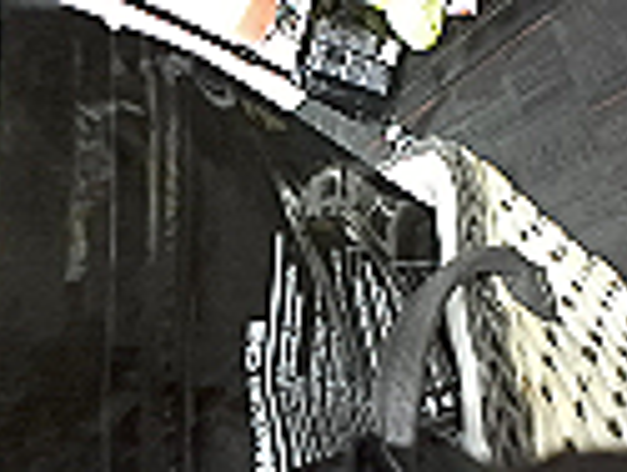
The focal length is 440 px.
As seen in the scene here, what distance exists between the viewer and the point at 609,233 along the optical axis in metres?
0.852

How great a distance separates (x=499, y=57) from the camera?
1140 mm

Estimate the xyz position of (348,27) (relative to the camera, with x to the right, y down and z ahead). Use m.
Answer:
(0.087, -0.513, 1.082)

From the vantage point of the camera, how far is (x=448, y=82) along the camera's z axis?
126.8cm

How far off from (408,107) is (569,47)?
19.07 inches

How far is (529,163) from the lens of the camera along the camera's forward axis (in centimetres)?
102.0

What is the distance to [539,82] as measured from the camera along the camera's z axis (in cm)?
103.6

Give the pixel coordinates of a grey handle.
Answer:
(413,343)

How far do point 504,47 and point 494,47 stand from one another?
30mm

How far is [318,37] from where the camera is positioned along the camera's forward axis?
106.3 cm

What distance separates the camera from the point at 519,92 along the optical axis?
1.074m

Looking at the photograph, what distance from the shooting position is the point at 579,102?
3.118 feet

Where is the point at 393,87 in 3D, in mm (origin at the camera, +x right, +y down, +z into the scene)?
(205, -377, 1117)
